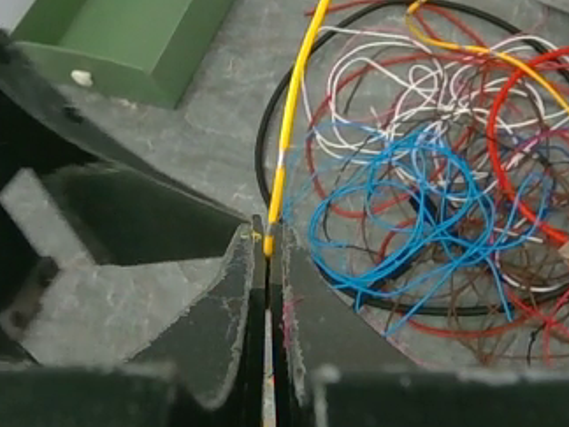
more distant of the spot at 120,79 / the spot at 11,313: the spot at 120,79
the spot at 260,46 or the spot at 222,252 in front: the spot at 222,252
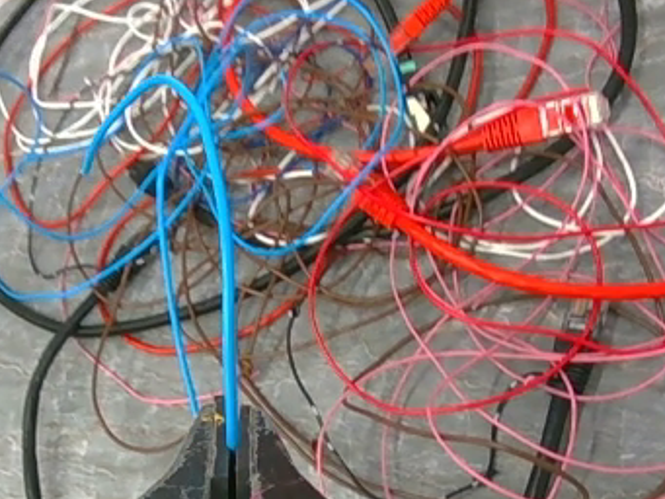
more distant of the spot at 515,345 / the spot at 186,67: the spot at 186,67
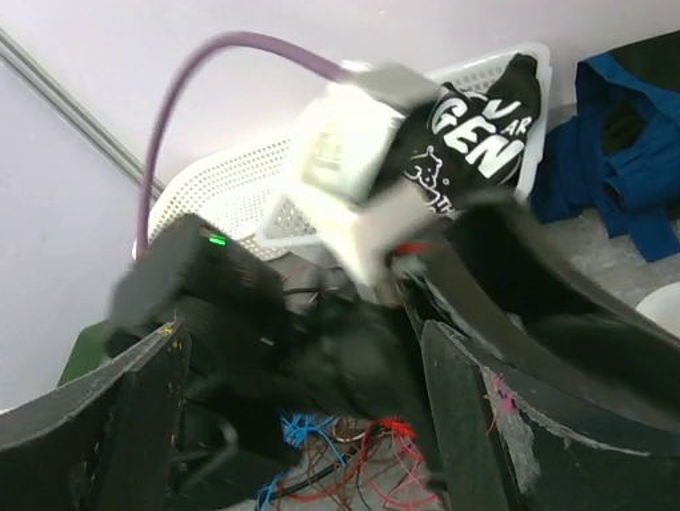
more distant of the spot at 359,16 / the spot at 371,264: the spot at 359,16
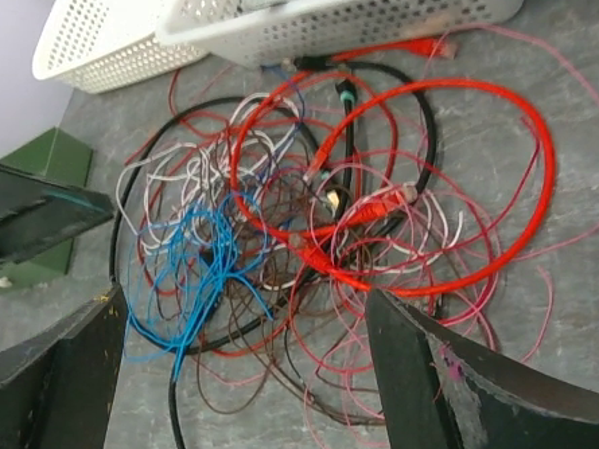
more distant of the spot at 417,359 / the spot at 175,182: the spot at 175,182
